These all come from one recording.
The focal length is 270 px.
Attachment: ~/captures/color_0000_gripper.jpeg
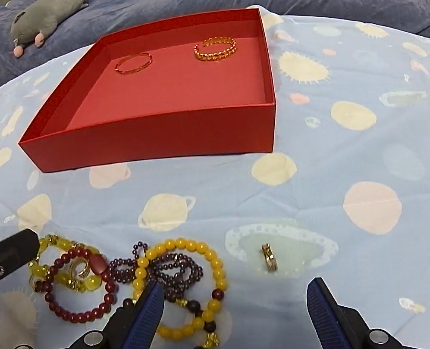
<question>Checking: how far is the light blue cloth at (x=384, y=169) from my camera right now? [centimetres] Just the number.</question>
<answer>18.8</answer>
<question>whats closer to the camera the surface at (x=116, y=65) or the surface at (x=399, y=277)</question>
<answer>surface at (x=399, y=277)</answer>
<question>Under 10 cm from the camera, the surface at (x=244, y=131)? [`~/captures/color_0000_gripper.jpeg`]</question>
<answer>Nope.</answer>
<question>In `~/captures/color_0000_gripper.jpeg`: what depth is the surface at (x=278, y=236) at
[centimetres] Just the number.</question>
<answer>16.9</answer>
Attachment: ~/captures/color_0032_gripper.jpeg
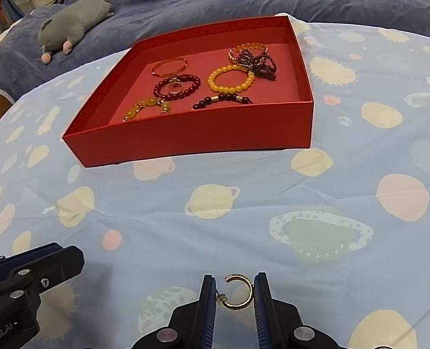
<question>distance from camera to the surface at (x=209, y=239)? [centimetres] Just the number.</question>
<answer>18.9</answer>
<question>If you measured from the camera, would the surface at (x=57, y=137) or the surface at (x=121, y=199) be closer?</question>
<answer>surface at (x=121, y=199)</answer>
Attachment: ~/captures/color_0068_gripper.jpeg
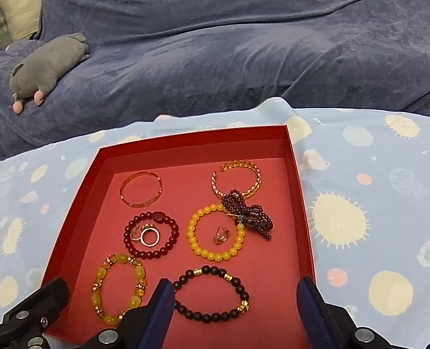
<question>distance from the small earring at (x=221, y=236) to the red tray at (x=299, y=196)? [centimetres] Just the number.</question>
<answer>8.7</answer>
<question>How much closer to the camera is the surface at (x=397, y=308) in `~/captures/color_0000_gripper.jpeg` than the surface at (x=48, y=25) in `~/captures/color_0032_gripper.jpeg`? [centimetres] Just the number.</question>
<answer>76.2</answer>
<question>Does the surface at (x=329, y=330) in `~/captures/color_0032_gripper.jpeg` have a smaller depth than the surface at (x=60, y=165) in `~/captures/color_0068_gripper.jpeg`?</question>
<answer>Yep.</answer>
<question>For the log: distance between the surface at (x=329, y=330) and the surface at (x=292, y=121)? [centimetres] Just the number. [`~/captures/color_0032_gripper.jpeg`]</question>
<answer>15.3</answer>
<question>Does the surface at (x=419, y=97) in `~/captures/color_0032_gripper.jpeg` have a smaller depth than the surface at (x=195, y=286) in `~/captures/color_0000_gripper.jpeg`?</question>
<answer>Nope.</answer>
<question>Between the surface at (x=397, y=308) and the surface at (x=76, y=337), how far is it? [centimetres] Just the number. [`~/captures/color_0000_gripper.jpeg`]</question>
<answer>21.9</answer>
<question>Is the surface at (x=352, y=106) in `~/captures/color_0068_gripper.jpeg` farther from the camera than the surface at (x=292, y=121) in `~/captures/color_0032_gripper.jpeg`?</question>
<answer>Yep.</answer>
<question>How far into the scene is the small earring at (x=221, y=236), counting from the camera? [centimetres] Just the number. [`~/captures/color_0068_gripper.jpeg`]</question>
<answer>26.1</answer>
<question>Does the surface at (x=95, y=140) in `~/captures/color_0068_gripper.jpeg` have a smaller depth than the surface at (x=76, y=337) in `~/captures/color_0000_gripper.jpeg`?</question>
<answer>Nope.</answer>
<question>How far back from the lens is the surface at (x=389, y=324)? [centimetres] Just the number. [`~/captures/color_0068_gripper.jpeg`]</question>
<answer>16.4</answer>
